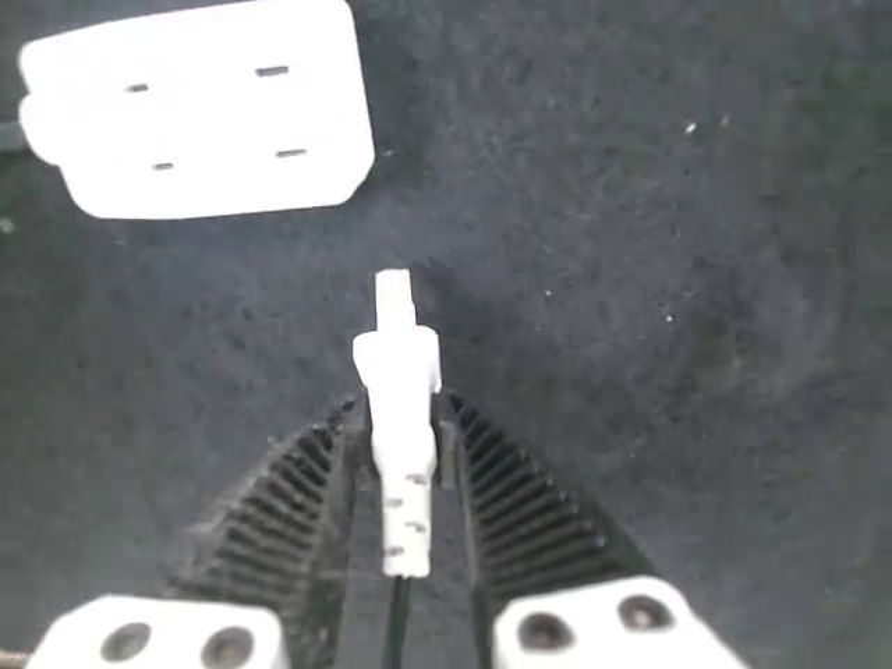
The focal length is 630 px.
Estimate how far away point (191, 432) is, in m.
0.150
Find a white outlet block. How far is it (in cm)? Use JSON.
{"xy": [194, 124], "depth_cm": 9.8}
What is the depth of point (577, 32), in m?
0.104
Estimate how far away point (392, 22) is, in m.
0.104
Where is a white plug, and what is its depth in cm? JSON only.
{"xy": [396, 367], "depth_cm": 11.7}
